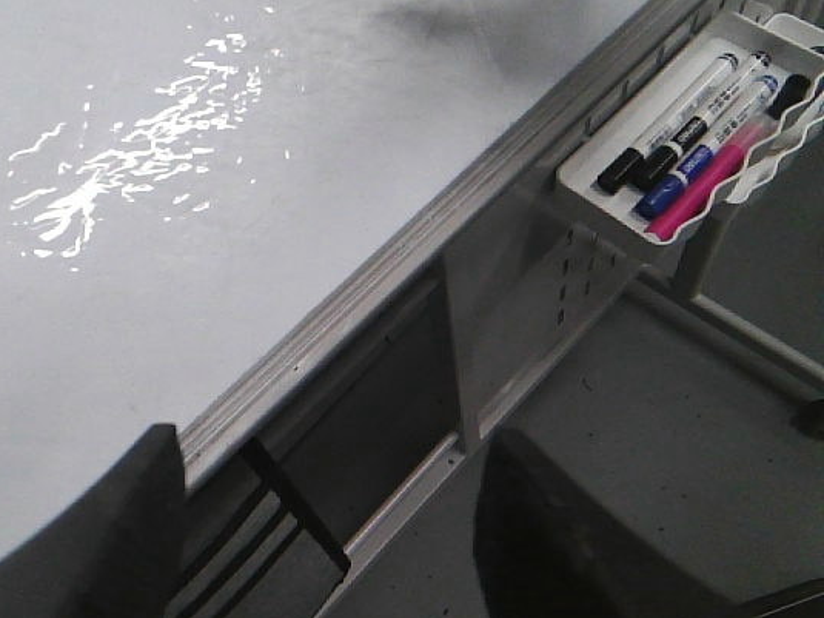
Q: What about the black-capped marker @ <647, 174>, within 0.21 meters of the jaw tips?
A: No
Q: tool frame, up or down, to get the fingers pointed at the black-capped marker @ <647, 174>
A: Down
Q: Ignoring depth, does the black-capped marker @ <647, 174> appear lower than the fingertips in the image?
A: No
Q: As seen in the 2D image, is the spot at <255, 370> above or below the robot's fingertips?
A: Above
